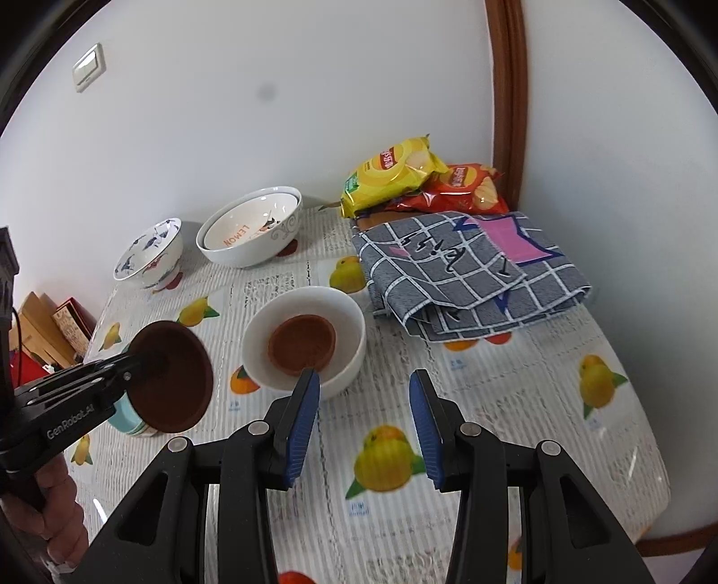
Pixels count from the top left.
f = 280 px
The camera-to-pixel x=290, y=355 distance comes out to 10.6 in.
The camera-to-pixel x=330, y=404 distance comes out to 10.3 in.
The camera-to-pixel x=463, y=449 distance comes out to 2.8 in.
